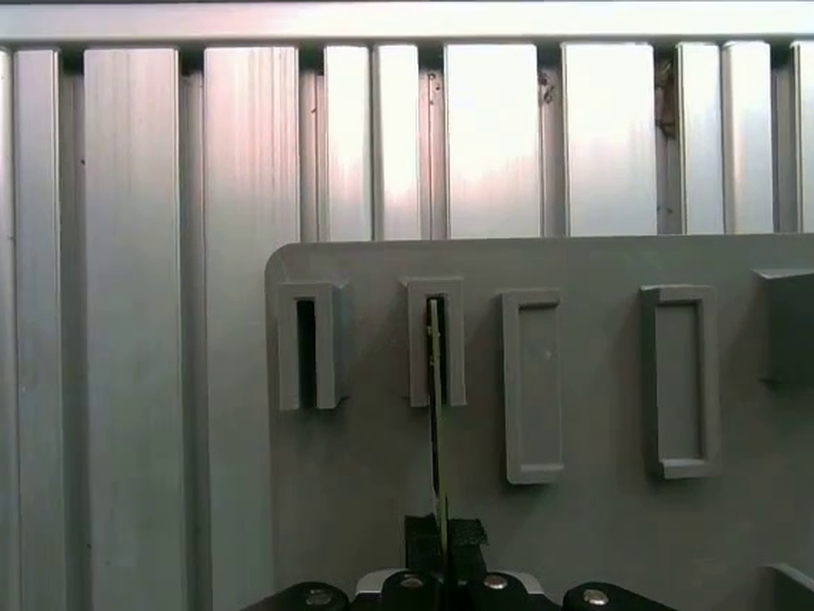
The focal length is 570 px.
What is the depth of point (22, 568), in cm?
18.2
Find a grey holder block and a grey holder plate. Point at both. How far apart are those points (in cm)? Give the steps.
Grey holder block: at (681, 383), depth ≈ 17.0 cm
Grey holder plate: at (669, 471), depth ≈ 16.8 cm
Difference in the image plane ≈ 2.7 cm
Depth difference = 17.0 - 16.8 = 0.2 cm
Total distance = √(difference in the image plane² + depth difference²) = √(2.7² + 0.2²) = 2.7 cm
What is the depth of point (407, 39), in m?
0.19
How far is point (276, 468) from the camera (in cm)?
17.8
